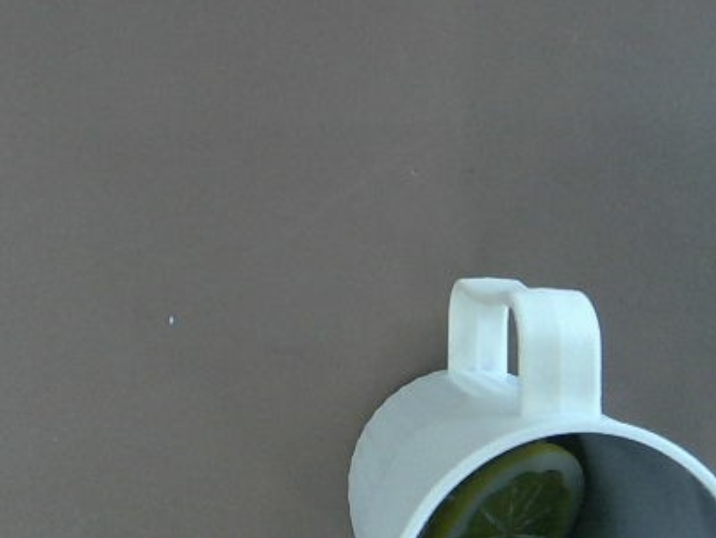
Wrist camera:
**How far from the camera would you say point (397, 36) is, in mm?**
Close to 264 mm.

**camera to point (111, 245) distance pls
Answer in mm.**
255 mm or so.

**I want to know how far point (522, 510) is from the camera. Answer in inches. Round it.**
Its depth is about 9 in.

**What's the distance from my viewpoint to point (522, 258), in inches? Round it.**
11 in, roughly.

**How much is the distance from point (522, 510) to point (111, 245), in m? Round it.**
It comes to 0.14 m.

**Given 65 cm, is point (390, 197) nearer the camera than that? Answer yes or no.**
Yes.

